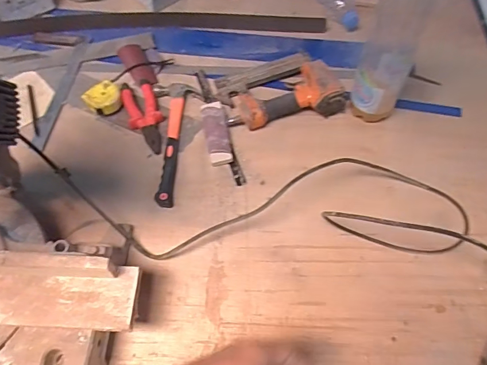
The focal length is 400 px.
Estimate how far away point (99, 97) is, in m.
0.784
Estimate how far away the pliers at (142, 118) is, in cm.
78.4
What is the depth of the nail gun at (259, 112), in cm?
79.5
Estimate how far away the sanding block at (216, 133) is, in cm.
76.1
